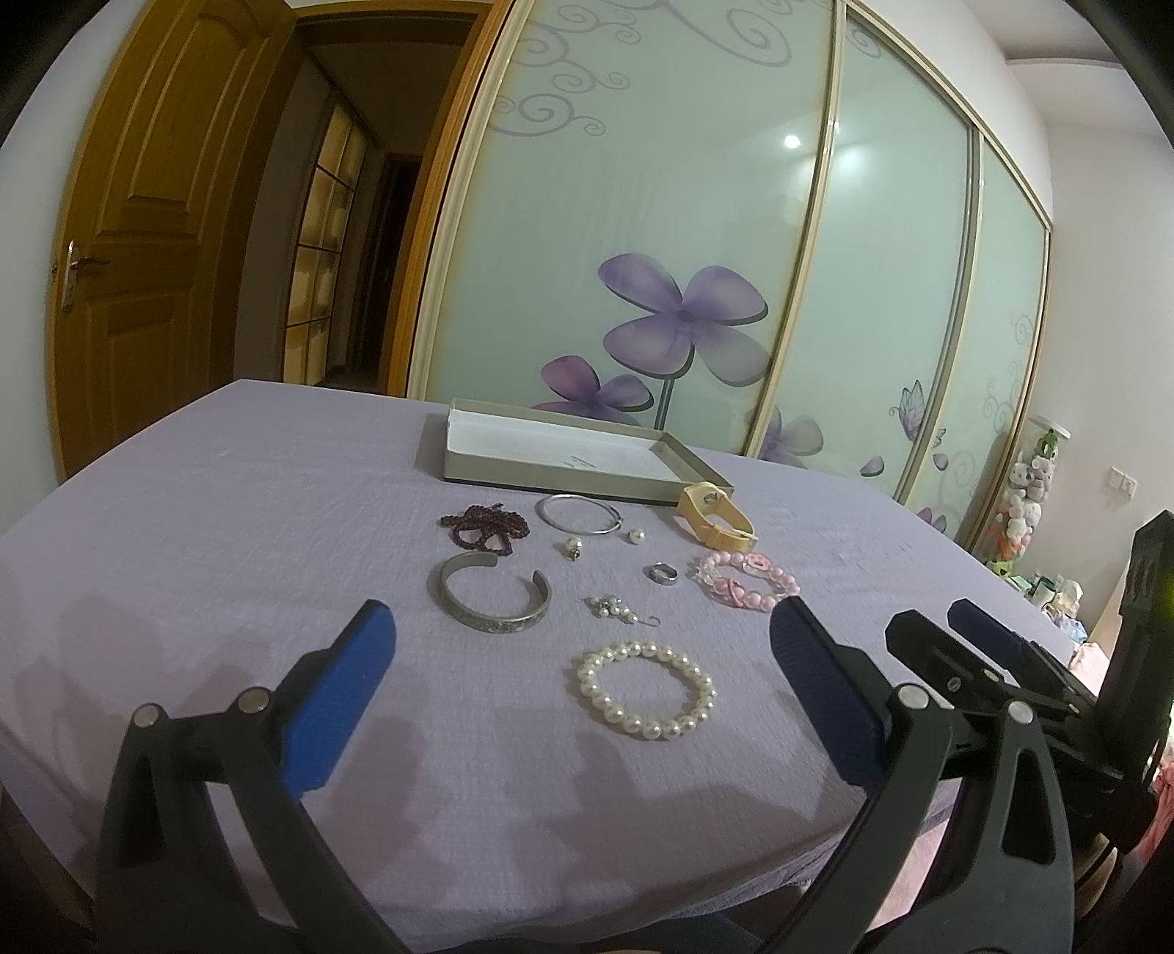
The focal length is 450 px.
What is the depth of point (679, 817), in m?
0.144
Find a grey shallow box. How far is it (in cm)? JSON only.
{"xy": [580, 445], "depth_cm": 56.5}
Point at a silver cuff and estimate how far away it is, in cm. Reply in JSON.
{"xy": [491, 624], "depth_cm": 22.8}
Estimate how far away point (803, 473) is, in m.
0.748
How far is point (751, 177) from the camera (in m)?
0.841
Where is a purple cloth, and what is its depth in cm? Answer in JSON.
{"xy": [221, 544], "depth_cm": 21.5}
